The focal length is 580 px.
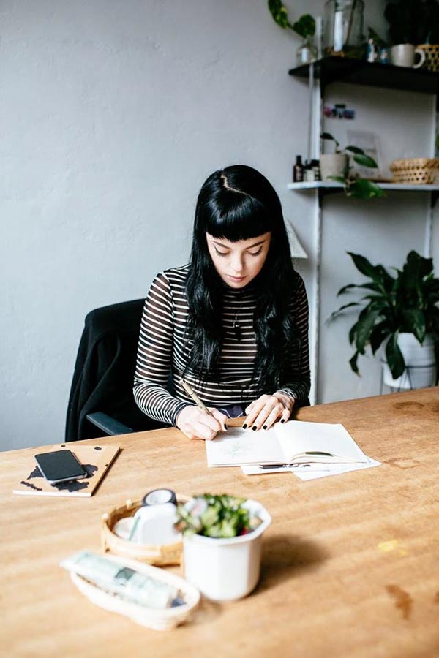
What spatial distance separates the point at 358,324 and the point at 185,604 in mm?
2253

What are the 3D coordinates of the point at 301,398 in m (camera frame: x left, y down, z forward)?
(-0.23, 0.20, 1.64)

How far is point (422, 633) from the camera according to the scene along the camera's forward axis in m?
0.68

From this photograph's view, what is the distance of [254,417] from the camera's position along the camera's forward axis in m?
1.34

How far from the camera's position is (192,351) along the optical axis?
62.8 inches

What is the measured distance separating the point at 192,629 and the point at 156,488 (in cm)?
36

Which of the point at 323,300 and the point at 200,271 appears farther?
the point at 323,300

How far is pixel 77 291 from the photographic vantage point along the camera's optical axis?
2.40m

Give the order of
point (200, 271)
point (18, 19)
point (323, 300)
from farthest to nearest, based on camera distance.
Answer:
point (323, 300), point (18, 19), point (200, 271)

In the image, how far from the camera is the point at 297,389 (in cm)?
162

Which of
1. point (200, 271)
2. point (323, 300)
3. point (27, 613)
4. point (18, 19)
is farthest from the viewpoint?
point (323, 300)

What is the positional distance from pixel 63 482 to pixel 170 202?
1.68m

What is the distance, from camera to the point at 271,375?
1.61 metres

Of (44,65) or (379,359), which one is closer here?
(44,65)

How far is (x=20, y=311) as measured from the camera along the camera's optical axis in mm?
2299

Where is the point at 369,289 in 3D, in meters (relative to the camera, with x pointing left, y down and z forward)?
(-0.78, -0.21, 2.99)

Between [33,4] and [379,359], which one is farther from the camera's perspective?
[379,359]

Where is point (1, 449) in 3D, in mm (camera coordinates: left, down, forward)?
(884, 490, 2352)

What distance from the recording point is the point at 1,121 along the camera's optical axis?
2.14 metres

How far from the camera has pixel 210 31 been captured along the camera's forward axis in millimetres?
2490

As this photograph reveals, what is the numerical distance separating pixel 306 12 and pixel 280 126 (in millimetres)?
531

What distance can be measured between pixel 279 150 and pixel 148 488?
2.07 meters

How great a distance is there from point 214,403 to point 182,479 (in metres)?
0.57
